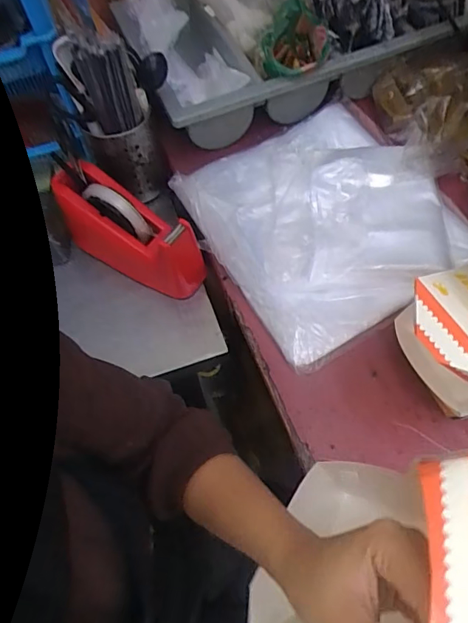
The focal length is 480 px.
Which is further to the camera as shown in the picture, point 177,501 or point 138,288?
point 138,288

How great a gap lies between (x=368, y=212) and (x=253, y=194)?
158 mm

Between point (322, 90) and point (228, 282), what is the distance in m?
0.32

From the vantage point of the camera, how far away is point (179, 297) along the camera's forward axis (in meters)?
0.64

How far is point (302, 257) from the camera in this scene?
58.5 centimetres

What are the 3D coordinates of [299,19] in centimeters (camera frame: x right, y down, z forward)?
(9.4, -41.3, 69.2)

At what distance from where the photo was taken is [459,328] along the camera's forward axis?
38.0 centimetres

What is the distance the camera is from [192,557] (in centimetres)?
58.4

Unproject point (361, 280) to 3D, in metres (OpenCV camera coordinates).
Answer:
(0.152, -0.037, 0.573)

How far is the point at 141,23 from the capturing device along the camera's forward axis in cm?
72.2

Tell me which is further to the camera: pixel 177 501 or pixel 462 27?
pixel 462 27

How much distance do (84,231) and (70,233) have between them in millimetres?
35

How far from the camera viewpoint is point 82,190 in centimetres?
61.1

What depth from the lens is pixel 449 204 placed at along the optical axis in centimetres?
62.6

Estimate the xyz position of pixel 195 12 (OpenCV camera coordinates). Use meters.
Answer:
(-0.060, -0.465, 0.764)

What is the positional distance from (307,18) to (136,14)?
0.829ft

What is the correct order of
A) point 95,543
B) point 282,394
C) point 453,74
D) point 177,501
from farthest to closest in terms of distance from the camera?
1. point 453,74
2. point 282,394
3. point 177,501
4. point 95,543

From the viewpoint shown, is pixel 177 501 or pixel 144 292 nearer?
pixel 177 501

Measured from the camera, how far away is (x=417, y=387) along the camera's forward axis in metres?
0.52

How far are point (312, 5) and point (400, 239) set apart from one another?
0.36 m

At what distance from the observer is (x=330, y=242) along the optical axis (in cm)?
60.0

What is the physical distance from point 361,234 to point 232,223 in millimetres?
164

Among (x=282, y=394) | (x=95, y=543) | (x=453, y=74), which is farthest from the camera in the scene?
(x=453, y=74)
